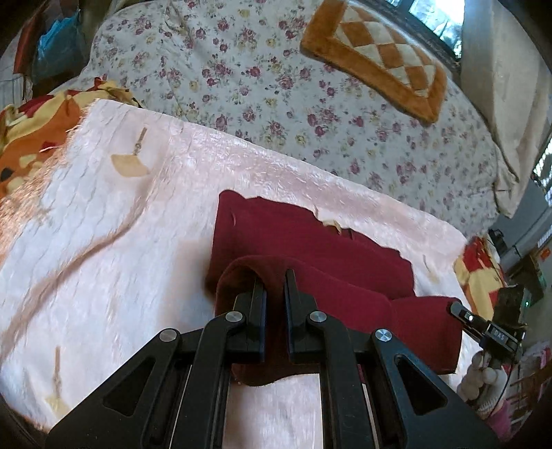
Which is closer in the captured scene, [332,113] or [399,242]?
[332,113]

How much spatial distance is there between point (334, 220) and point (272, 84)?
315mm

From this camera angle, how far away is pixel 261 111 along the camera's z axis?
15.39 inches

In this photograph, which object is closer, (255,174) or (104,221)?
(104,221)

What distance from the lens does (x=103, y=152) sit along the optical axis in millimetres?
230

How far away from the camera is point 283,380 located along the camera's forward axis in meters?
0.19

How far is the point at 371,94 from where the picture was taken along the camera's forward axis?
0.38m

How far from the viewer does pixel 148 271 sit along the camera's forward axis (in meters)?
0.22

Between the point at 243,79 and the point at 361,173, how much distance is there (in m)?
0.33

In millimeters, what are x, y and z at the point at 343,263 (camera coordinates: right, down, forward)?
(111, 59, 325)

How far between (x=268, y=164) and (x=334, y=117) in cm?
18.3

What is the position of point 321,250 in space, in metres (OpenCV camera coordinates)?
(0.075, 0.037, 0.327)

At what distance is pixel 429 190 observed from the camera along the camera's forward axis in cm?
49.6

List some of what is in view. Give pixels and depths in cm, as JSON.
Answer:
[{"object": "pale pink satin cloth", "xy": [121, 224], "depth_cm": 23.4}, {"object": "orange checkered cushion", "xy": [380, 58], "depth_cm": 32.9}, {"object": "floral quilt", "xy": [276, 86], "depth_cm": 37.9}, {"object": "dark red garment", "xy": [311, 241], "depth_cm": 32.9}]

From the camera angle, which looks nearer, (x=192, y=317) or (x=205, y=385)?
(x=205, y=385)

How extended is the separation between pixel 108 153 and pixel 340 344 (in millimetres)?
358

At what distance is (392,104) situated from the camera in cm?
39.5

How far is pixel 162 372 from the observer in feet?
0.16
